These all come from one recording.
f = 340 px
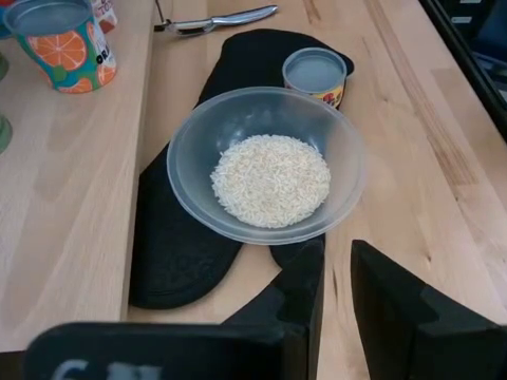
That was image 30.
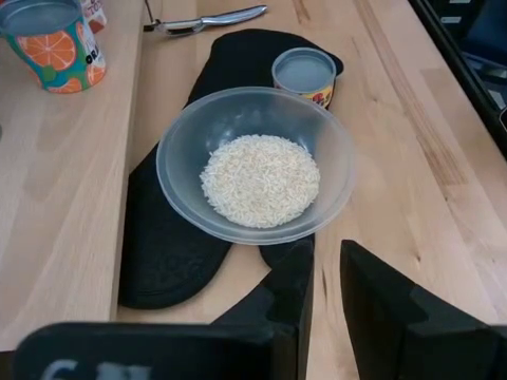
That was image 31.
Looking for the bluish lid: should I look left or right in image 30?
left
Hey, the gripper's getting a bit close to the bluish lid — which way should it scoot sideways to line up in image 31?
left
